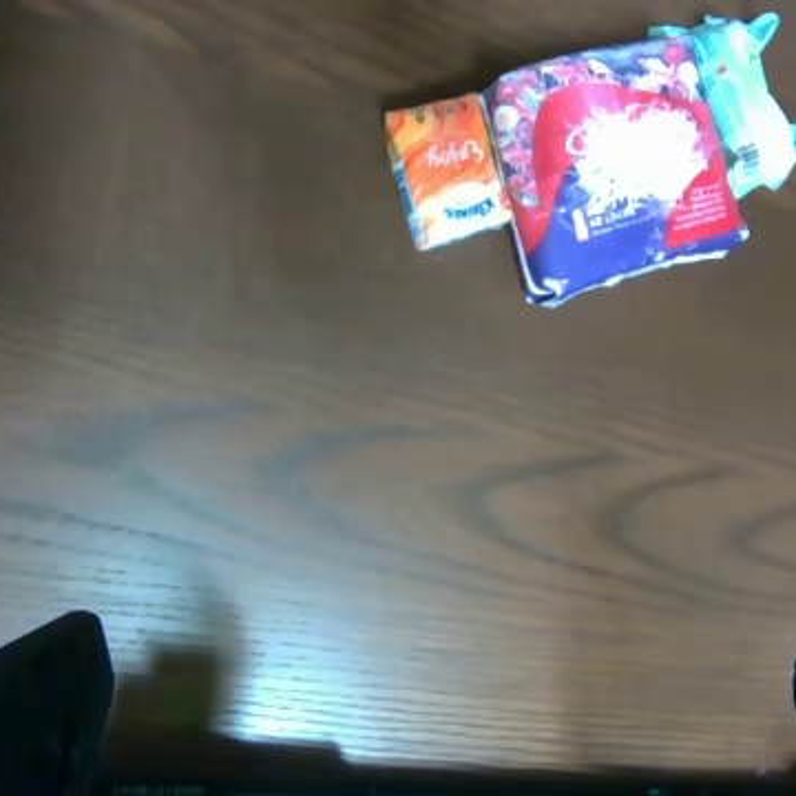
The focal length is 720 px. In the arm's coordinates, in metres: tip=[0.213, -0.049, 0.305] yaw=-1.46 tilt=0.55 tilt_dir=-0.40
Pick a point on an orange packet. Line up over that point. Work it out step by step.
Orange packet: at (438, 133)
Where the gripper would land: (285, 465)
Gap right in the picture ~ 0.074 m
Gap up in the picture ~ 0.180 m
Picture right, in the arm's axes = (cos(yaw), sin(yaw)) = (cos(-1.46), sin(-1.46)) = (0.111, -0.994)
Picture up, in the arm's axes = (-sin(yaw), cos(yaw)) = (0.994, 0.111)
Move = gap right * picture right + gap up * picture up = 0.074 * (0.111, -0.994) + 0.180 * (0.994, 0.111) = (0.187, -0.054) m
New position = tip + move = (0.213, -0.049) + (0.187, -0.054) = (0.400, -0.103) m
Distance to move = sqrt(0.187**2 + (-0.054)**2) = 0.195 m
Lined up to begin with (within 0.02 m)? 0.195 >= 0.02, so no
